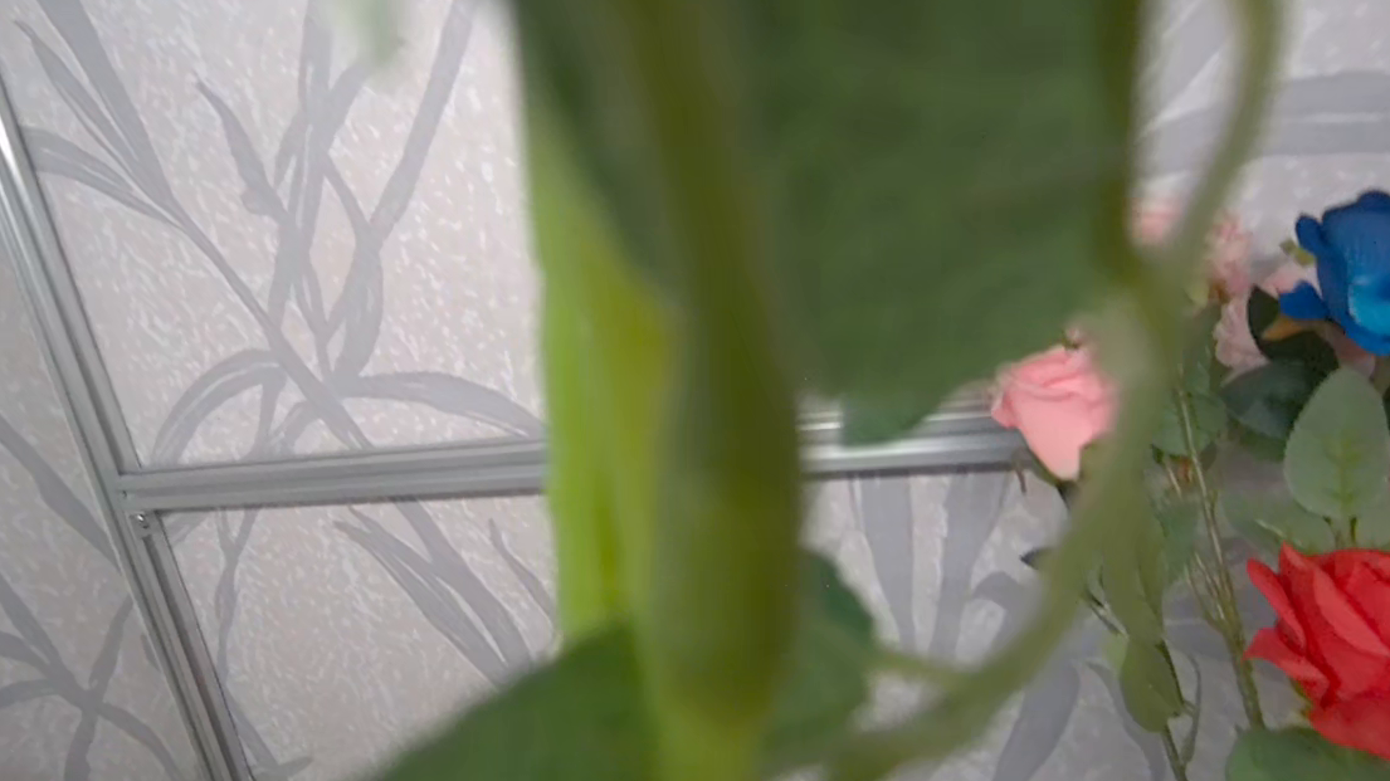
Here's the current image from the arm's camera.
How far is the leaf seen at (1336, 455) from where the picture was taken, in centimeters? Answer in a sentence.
The range from the camera to the leaf seen at (1336, 455) is 32.3 cm.

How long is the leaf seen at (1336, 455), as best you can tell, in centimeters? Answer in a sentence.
Based on the photo, the length of the leaf seen at (1336, 455) is estimated at 5.2 cm.

